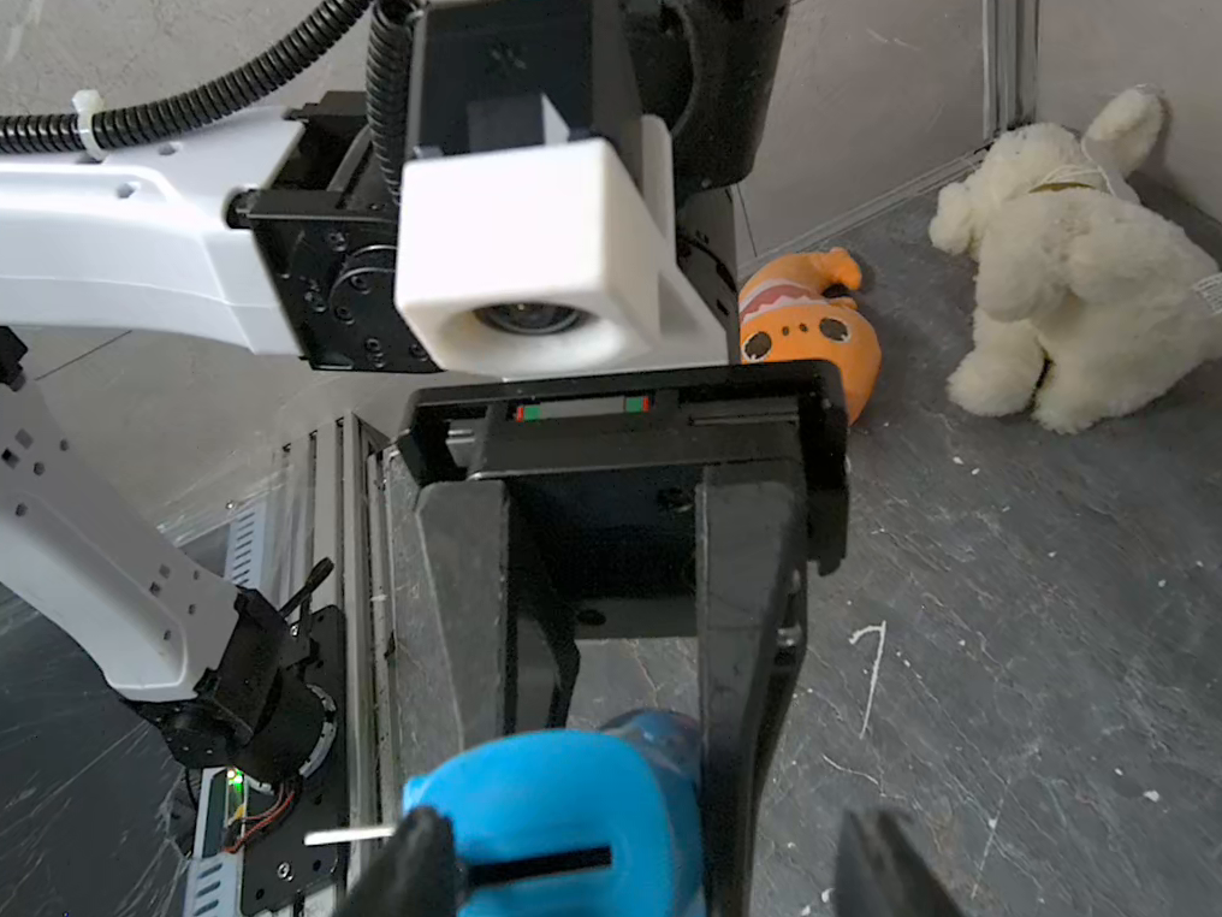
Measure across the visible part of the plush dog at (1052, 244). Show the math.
Physical size ~ 21.0 cm
Opposite edges: (999, 137), (1134, 409)
Size in pixels = sqrt((1134 - 999)**2 + (409 - 137)**2) = 304 px
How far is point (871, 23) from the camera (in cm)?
72.9
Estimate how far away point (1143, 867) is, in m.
0.384
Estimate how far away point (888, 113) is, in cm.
78.6
